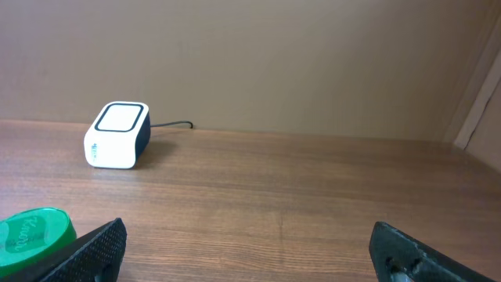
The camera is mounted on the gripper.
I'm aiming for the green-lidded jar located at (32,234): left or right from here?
left
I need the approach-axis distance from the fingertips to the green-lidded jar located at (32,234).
around 8.6 cm
